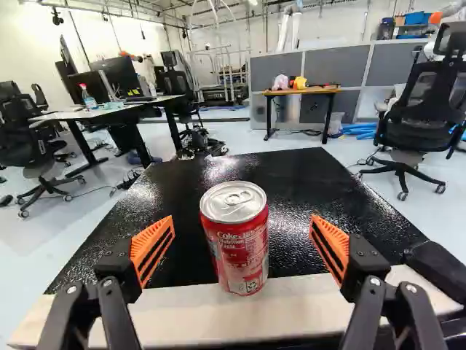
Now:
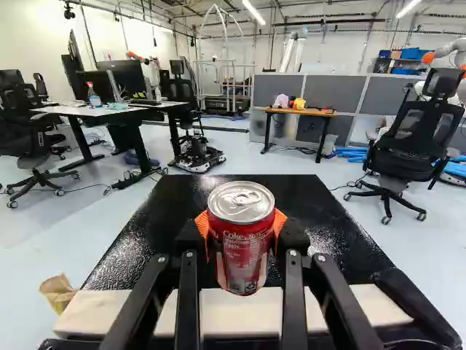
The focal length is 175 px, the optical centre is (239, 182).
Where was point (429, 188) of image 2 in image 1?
[447, 158]
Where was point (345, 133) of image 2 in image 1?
[352, 109]
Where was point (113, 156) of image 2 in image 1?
[117, 158]
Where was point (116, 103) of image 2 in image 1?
[111, 102]
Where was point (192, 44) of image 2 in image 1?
[184, 36]
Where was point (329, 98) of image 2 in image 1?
[332, 73]
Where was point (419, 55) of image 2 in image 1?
[424, 19]
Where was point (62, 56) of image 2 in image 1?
[56, 63]
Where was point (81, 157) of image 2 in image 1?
[86, 162]
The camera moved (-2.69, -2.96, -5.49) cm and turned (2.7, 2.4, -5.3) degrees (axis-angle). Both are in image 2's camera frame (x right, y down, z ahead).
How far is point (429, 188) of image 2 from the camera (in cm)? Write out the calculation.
In image 1: (447, 158)
Lens distortion: too large to triangulate
Depth by eye ≈ 148.3 cm
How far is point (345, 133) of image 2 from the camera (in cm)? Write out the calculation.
In image 1: (352, 109)
Lens distortion: small
Corrected for the turn = (352, 109) rotated by (-2.7, -2.4, 5.3) degrees = (346, 130)
Shift in y = 130 - 133 = -3 px, too small to triangulate
Depth by eye ≈ 285.1 cm
